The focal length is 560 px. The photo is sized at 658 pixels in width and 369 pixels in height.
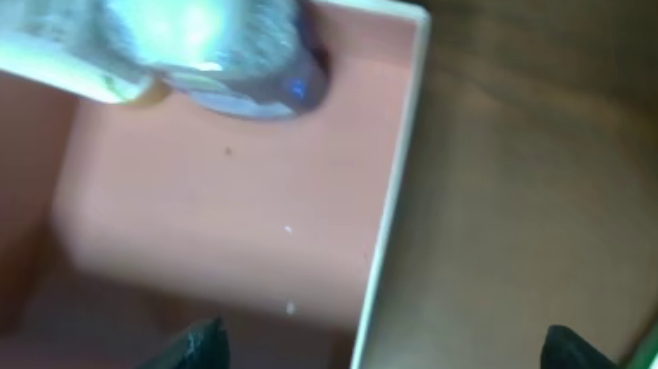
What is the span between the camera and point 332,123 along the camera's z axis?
319 mm

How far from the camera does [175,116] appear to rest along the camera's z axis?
33.0cm

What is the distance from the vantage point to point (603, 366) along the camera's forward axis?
0.076 metres

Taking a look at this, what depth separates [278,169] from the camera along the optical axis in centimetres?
32.0

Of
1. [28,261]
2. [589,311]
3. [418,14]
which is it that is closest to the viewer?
[418,14]

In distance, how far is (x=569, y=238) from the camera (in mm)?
303

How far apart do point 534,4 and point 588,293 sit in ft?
0.554

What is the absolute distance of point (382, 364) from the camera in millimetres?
309

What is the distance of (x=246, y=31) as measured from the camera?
0.213 m

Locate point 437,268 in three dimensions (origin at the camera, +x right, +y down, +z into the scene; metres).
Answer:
(0.061, 0.046, 0.309)

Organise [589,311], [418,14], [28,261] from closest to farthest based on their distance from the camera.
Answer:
[418,14] < [589,311] < [28,261]

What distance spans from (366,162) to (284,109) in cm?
5.9

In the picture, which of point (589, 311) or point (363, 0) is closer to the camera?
point (363, 0)

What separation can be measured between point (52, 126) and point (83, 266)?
0.260 feet

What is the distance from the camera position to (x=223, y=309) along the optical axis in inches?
12.49

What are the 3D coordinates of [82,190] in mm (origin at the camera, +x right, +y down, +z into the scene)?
(-139, 3, 331)

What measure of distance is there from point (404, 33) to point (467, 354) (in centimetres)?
17.6

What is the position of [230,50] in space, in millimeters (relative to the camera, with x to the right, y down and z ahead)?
(-36, -51, 213)

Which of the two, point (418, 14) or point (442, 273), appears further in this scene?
point (442, 273)

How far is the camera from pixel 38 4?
0.689 ft

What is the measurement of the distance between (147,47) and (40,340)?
19.9 cm

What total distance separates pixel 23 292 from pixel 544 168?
29.8cm
